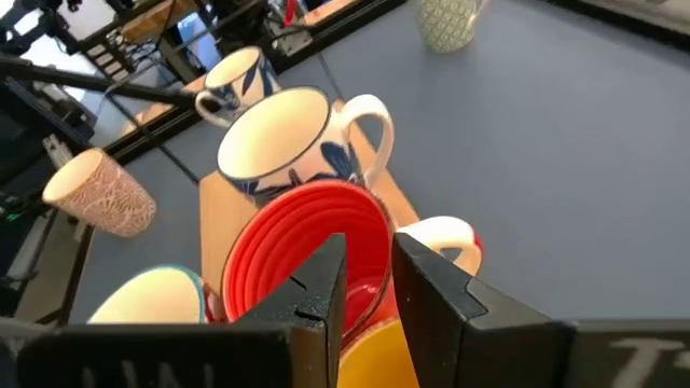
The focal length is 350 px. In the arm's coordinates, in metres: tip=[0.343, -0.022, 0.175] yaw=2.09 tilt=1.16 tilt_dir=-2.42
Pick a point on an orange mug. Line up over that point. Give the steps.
Orange mug: pixel (371, 361)
Where the gripper would land: below the picture
Error right in the picture ≈ -0.020 m
Error up in the picture ≈ -0.017 m (as if seen from straight overhead; perspective puts the point's pixel above the landing spot)
Picture right, in the arm's axes = (cos(yaw), sin(yaw)) = (cos(2.09), sin(2.09)) = (-0.496, 0.868)
Picture up, in the arm's axes = (-sin(yaw), cos(yaw)) = (-0.868, -0.496)
Move = error right * picture right + error up * picture up = -0.020 * (-0.496, 0.868) + (-0.017) * (-0.868, -0.496) = (0.025, -0.009) m
New position = tip + move = (0.343, -0.022) + (0.025, -0.009) = (0.368, -0.031) m
Length of the move = sqrt(0.025^2 + (-0.009)^2) = 0.027 m
Lined up already (within 0.02 m)? 0.027 >= 0.02, so no
